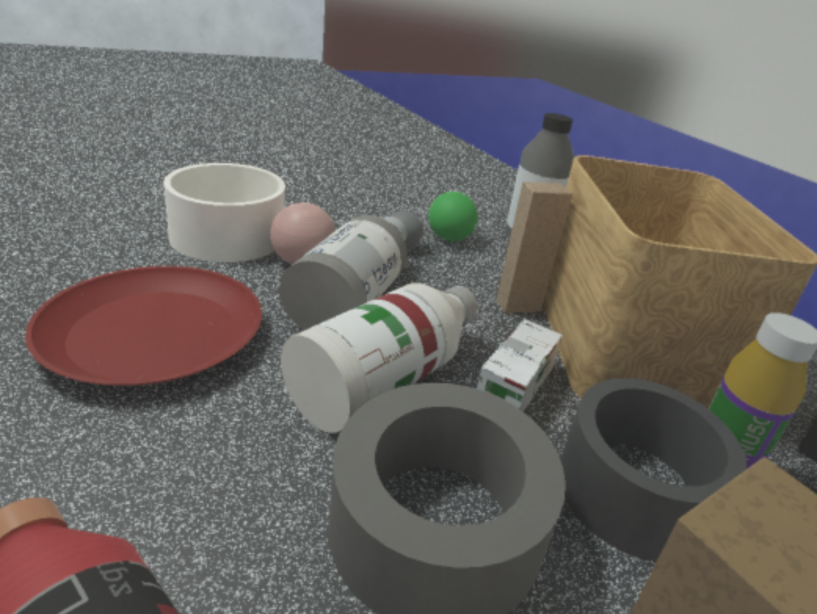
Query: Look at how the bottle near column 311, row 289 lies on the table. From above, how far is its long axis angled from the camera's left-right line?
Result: 69°
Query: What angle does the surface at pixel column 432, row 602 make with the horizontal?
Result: 90°
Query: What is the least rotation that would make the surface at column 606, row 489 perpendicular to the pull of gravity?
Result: 90°
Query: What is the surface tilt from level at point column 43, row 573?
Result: 4°
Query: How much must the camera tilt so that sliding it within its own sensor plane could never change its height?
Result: 58°
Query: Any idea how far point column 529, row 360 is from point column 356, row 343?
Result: 5.0 in
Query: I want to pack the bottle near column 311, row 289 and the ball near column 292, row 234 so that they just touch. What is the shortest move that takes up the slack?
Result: 0.2 in
